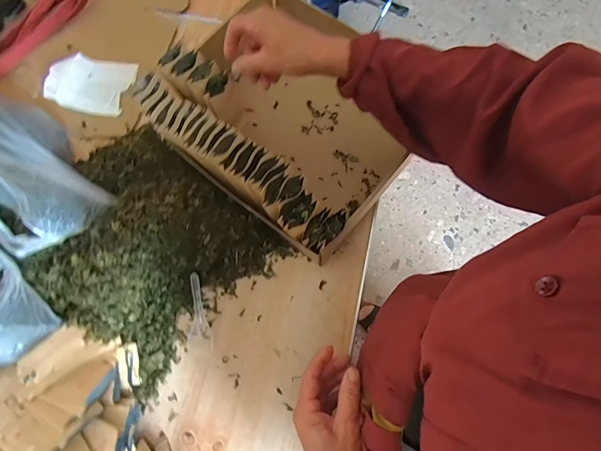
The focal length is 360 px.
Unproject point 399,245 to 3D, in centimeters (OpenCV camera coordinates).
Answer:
(33.9, 6.8, 124.4)

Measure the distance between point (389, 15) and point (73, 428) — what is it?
1586mm

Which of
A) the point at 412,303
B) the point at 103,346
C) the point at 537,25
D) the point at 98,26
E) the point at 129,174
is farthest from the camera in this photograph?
the point at 537,25

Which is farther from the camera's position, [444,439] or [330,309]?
[330,309]

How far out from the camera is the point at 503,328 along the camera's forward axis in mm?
211

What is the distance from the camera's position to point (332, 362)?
410 millimetres

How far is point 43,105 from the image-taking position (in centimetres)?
56.7

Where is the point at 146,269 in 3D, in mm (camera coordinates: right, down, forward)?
(-178, 50, 417)

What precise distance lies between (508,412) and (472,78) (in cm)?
27.8

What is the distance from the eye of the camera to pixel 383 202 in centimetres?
127.7

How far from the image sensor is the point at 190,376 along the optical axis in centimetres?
46.9

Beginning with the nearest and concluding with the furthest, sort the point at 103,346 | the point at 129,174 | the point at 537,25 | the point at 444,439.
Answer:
the point at 444,439 < the point at 103,346 < the point at 129,174 < the point at 537,25

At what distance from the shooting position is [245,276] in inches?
19.73

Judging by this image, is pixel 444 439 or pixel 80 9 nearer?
pixel 444 439

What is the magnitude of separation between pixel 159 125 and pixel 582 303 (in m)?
0.454

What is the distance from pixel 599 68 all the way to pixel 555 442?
0.887ft

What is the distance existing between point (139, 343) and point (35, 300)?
13.6 centimetres

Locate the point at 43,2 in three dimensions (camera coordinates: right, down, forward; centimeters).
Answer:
(-44.6, -38.6, 62.9)

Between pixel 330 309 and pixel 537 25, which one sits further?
pixel 537 25

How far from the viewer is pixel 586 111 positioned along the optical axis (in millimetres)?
237

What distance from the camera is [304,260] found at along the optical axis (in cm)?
50.4

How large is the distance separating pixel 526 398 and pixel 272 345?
0.337 metres

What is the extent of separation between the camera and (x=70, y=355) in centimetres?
43.1
